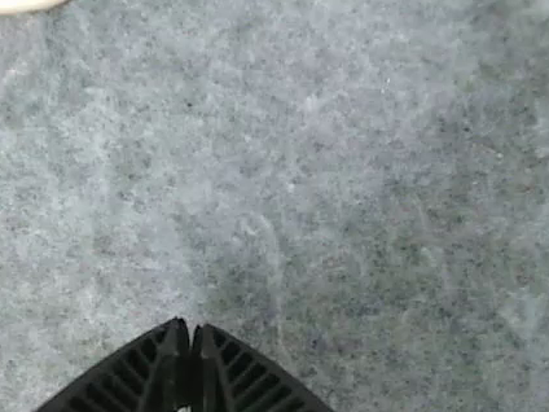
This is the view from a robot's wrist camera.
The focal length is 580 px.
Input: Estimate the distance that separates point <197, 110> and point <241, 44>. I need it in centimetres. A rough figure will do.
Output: ~2 centimetres.
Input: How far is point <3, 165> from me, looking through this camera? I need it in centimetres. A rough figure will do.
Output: ~15 centimetres.
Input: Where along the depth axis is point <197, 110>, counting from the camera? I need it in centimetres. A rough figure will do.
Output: ~15 centimetres.
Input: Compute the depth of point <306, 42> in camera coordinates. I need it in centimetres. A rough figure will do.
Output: ~15 centimetres.
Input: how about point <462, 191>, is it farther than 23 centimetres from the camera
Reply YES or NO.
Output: NO.
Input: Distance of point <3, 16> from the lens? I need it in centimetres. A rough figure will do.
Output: ~15 centimetres.
